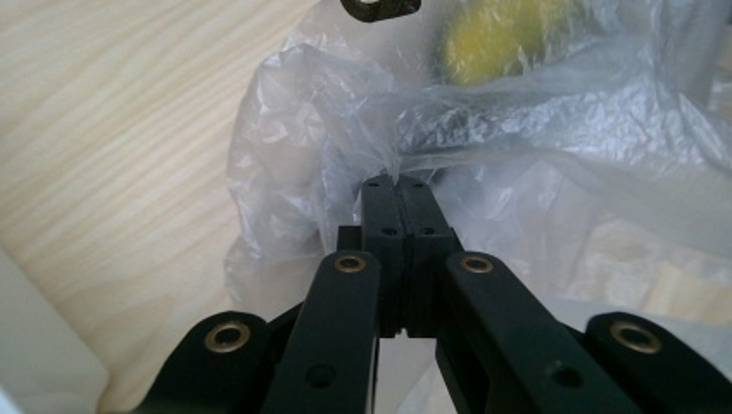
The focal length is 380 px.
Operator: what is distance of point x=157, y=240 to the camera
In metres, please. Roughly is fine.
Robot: I'd estimate 0.16 metres.
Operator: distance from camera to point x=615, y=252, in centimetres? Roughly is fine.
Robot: Its depth is about 19 centimetres.
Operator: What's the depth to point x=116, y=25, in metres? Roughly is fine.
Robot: 0.20 metres or so.
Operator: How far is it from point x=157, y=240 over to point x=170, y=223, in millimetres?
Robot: Close to 9 millimetres.
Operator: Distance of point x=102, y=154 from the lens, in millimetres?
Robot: 176 millimetres.
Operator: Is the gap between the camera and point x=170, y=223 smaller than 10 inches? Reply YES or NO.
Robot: YES
